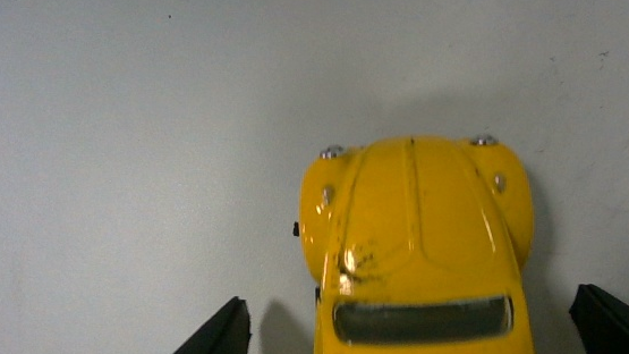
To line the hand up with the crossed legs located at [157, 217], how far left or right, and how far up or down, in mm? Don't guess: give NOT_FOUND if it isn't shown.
NOT_FOUND
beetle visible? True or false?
True.
